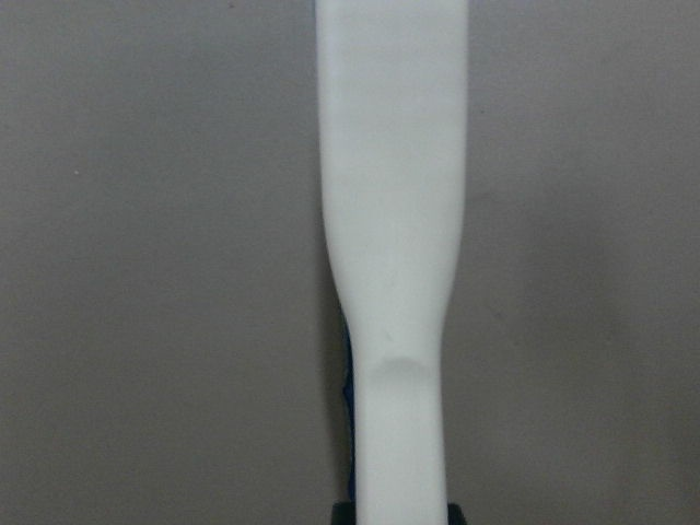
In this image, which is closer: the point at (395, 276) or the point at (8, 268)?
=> Should be the point at (395, 276).
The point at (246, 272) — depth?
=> About 24.6 centimetres from the camera.
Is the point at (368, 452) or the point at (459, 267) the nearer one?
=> Looks like the point at (368, 452).
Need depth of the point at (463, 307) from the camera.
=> Close to 24.3 centimetres.
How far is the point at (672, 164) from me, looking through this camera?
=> Depth: 23.9 centimetres.
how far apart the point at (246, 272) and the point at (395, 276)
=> 13.5 centimetres
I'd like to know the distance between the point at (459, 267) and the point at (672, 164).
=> Best guess: 11.2 centimetres.
